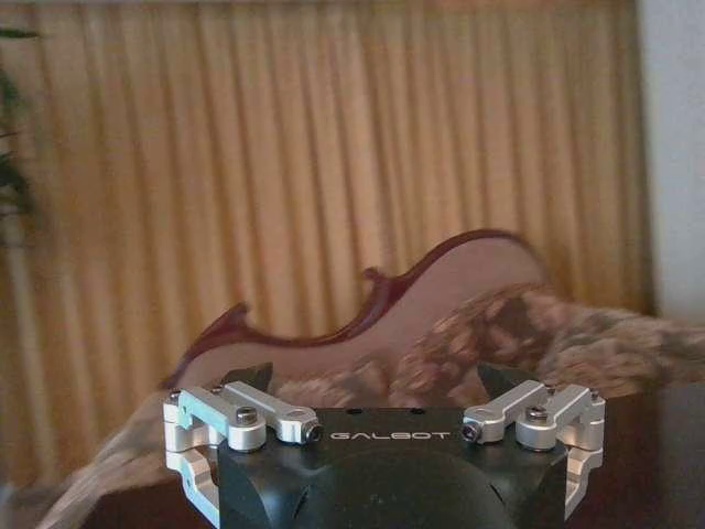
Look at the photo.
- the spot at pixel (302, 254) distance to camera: 2.301 meters
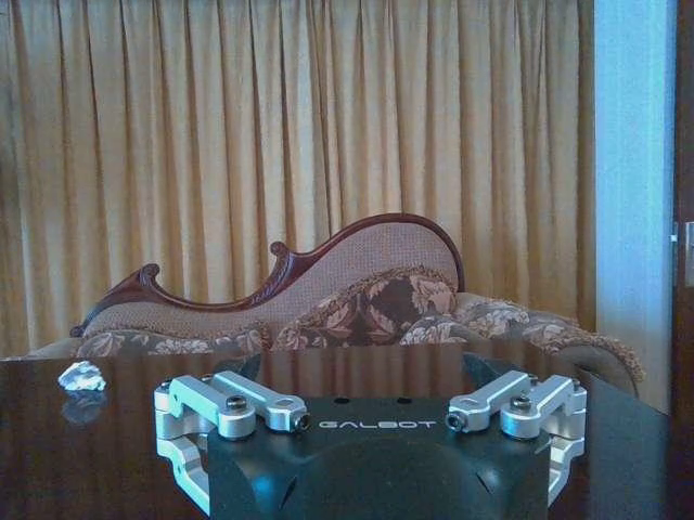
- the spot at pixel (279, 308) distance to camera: 1.816 meters
